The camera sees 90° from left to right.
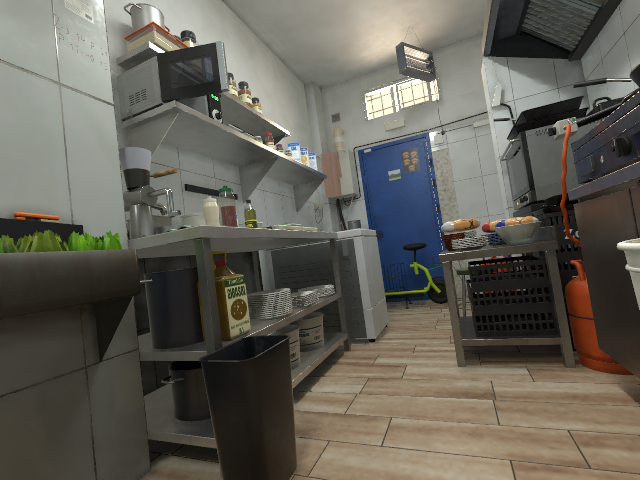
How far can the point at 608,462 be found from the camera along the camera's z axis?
93.3 centimetres

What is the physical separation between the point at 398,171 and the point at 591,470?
353.0cm

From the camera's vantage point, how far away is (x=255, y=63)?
317.8 cm

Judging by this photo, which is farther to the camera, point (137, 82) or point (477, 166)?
point (477, 166)

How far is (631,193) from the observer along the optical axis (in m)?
0.961

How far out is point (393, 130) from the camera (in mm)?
4107

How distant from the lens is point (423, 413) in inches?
52.65

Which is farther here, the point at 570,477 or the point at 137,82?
the point at 137,82

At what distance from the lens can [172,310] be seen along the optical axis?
1.246m

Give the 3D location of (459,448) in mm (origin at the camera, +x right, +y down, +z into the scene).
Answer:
(473, 706, 1084)

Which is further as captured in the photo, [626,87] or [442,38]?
[442,38]

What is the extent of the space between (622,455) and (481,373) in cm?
70.1

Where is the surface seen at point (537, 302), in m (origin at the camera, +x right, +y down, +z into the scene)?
(1.134, 0.326, 1.668)

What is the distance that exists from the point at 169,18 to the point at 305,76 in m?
2.197

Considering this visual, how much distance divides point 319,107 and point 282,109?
93.8cm

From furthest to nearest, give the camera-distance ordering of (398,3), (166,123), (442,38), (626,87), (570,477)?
(442,38)
(398,3)
(626,87)
(166,123)
(570,477)

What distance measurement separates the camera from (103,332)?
1076 mm

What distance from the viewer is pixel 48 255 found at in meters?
0.815

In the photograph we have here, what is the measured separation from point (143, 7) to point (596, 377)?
2.938 metres

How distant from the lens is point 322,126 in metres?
4.362

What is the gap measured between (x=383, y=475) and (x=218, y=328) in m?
0.714

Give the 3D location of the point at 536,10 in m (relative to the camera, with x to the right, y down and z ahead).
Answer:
(1.638, -1.736, 2.420)

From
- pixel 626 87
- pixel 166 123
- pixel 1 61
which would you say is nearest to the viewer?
pixel 1 61
